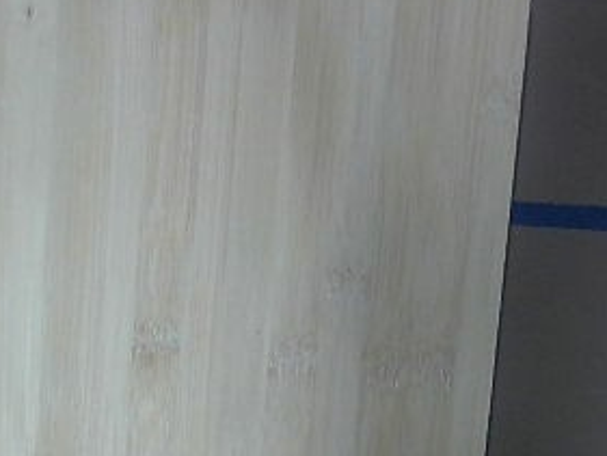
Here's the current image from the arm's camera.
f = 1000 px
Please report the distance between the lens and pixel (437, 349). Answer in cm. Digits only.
41.7

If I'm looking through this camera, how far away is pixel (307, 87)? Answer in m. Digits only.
0.413

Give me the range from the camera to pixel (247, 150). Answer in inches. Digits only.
16.2

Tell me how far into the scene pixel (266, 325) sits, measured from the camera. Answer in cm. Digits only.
41.4

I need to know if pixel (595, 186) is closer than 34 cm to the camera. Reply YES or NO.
NO

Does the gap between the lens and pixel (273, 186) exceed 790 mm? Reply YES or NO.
NO

